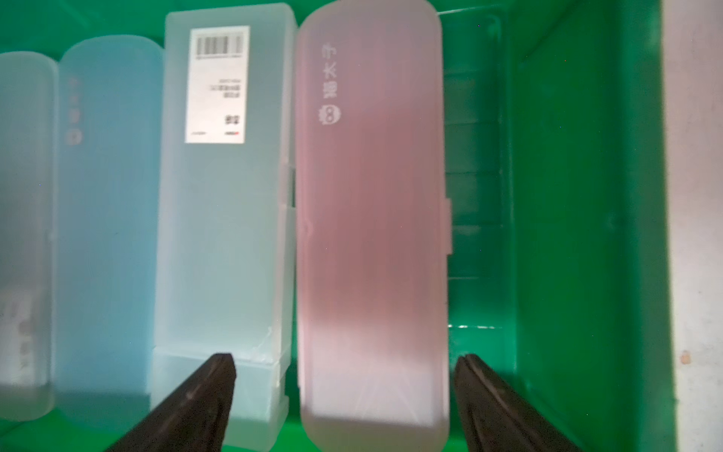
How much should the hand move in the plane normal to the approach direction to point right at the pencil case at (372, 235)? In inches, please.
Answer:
right: 0.4 inches, up: 1.1 inches
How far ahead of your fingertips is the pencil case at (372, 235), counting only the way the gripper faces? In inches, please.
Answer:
about 2.0 inches
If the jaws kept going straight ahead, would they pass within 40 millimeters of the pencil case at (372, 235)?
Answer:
yes
